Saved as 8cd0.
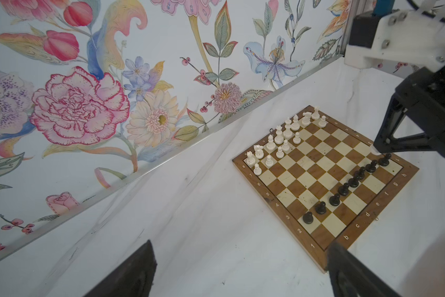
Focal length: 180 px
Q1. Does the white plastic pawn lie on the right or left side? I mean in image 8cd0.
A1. Right.

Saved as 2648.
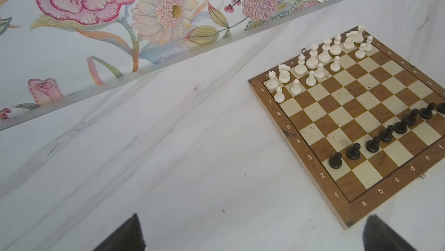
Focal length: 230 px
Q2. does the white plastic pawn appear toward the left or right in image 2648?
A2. Right.

